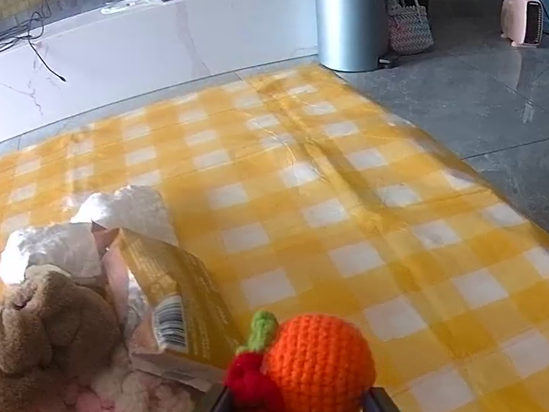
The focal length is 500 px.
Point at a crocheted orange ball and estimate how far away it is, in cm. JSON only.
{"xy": [319, 361], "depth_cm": 13.7}
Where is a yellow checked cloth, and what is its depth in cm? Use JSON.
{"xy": [312, 201], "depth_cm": 37.2}
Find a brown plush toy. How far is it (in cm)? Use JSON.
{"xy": [53, 331], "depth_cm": 20.5}
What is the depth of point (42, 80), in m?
1.374
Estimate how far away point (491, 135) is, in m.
1.211
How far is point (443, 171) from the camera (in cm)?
39.2
